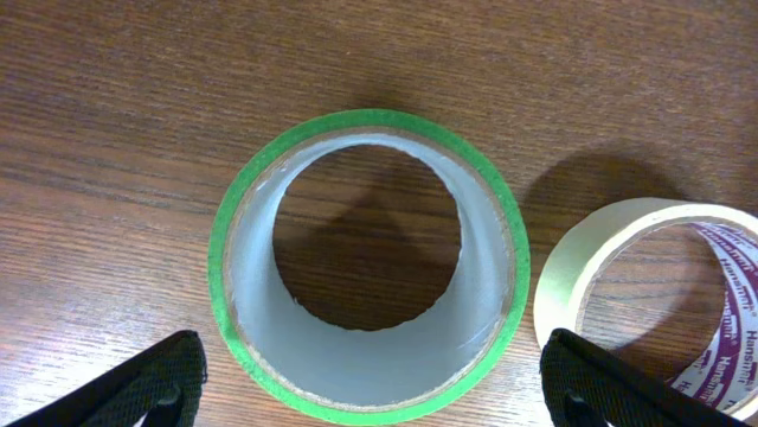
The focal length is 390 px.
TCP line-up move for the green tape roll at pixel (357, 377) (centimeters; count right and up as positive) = (-1, -3)
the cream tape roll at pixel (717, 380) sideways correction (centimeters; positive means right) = 14
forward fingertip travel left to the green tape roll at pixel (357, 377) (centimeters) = 2
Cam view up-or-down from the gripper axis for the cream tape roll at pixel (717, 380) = down
